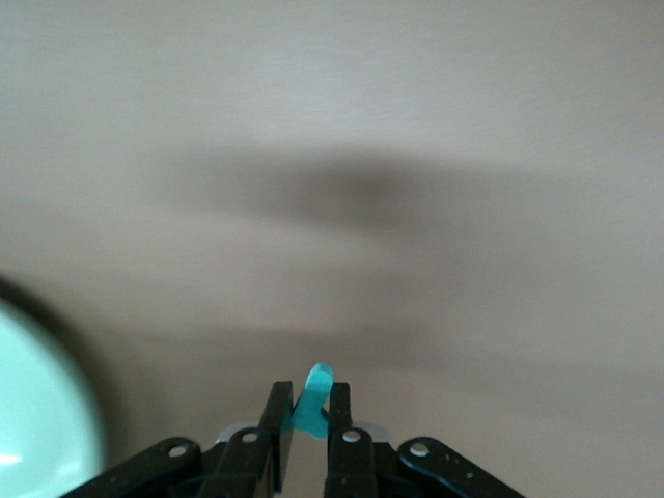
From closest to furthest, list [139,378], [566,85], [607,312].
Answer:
[566,85], [607,312], [139,378]

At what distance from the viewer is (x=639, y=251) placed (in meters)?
0.198

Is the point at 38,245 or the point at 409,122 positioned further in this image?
the point at 38,245

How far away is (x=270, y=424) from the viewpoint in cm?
12.7

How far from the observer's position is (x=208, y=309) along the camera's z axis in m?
0.218

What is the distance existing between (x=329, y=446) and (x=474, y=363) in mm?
128

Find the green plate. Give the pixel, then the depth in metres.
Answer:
[35, 416], 0.233 metres

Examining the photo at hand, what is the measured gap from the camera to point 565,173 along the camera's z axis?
19.1 centimetres

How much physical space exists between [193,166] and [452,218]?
0.431 ft

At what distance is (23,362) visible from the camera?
8.71 inches

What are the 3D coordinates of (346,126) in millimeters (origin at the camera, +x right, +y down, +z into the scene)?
(5, -61, 191)

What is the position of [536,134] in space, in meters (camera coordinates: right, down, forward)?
(0.095, -0.056, 0.187)

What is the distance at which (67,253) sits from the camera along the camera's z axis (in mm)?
214

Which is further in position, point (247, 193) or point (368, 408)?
point (368, 408)

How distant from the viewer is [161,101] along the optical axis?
19.3 centimetres

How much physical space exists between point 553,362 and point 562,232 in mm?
71

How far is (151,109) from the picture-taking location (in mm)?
194

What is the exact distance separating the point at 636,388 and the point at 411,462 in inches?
7.22
